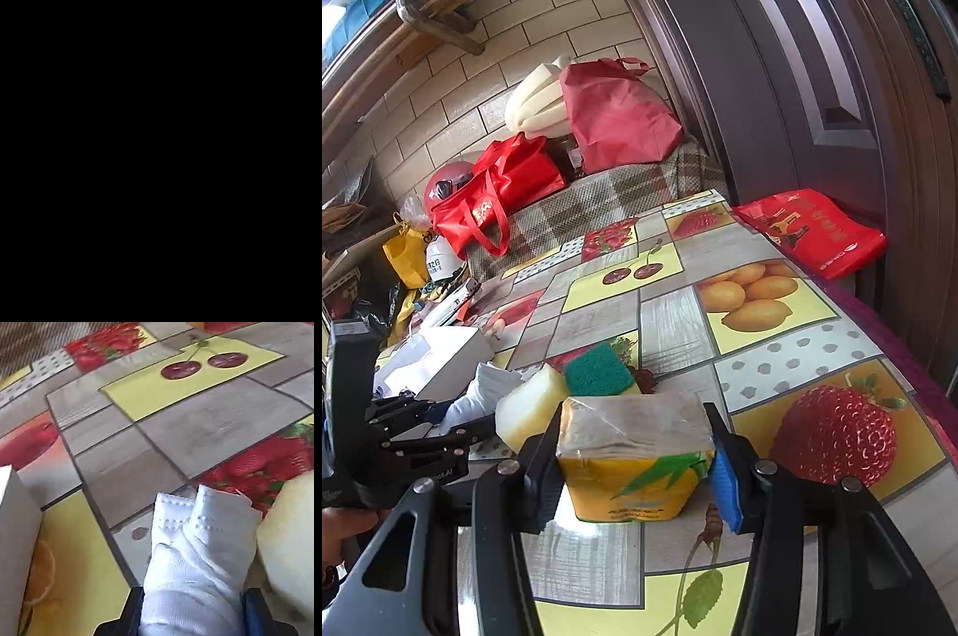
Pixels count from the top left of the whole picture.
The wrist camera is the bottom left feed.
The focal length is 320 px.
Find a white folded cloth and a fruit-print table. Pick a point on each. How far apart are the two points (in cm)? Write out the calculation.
White folded cloth: pixel (198, 556), depth ≈ 10.5 cm
Fruit-print table: pixel (198, 416), depth ≈ 22.2 cm
Gap in the image plane ≈ 8.7 cm
Depth gap = 22.2 - 10.5 = 11.7 cm
Distance = √(gap in the image plane² + depth gap²) = √(8.7² + 11.7²) = 14.6 cm
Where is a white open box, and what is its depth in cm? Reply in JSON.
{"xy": [2, 515], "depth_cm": 13.9}
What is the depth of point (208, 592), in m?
0.102
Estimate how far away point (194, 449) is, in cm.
19.9
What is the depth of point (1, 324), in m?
0.414
